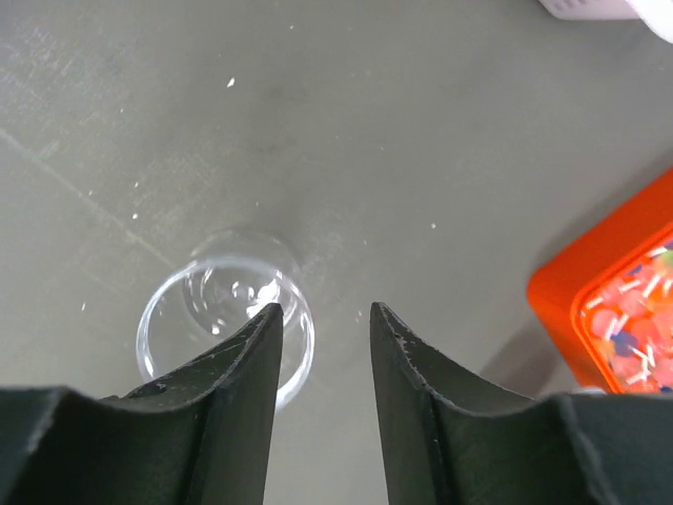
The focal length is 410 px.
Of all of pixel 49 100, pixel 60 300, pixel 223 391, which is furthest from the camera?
pixel 60 300

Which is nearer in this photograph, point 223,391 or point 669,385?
point 223,391

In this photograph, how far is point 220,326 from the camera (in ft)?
0.968

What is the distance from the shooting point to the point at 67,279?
272 millimetres

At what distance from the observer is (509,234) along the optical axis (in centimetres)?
31.3

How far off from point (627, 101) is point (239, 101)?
0.283 metres

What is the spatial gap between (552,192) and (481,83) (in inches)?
3.89

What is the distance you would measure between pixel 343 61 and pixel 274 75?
46 millimetres

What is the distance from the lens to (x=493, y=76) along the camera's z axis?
285 millimetres

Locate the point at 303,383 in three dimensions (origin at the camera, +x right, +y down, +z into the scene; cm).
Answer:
(-2.5, 9.7, 31.4)

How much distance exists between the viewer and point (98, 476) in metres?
0.038

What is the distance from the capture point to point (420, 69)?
277mm

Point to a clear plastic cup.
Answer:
(226,326)

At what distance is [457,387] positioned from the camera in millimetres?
76

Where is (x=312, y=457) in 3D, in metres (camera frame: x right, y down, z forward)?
(-0.019, 0.162, 0.329)

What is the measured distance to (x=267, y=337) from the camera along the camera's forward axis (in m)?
0.112

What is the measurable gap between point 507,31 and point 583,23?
57 mm

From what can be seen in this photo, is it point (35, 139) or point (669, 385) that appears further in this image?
point (669, 385)

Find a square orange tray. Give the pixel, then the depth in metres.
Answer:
(557, 289), 0.293 metres
